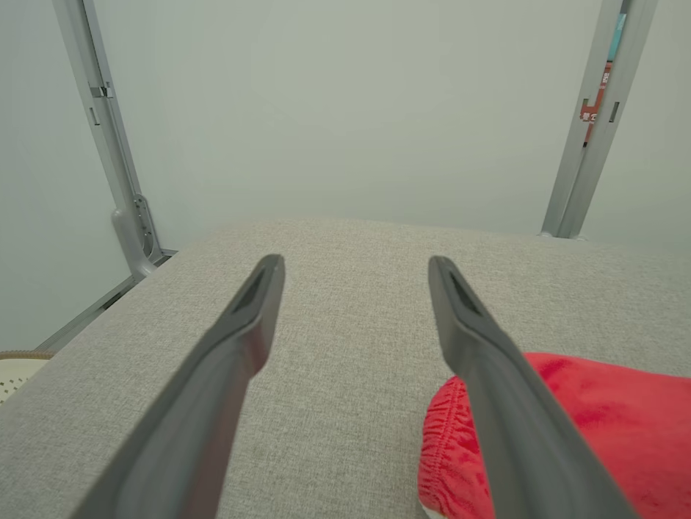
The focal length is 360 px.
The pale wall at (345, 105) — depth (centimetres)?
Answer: Estimated at 70.1 cm.
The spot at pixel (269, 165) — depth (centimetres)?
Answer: Estimated at 80.0 cm.
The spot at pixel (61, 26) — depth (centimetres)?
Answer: Estimated at 59.9 cm.
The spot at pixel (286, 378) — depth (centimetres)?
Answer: Estimated at 25.8 cm.
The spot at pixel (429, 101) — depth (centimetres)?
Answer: Estimated at 66.3 cm.
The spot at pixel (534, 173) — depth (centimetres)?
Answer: Estimated at 68.9 cm.
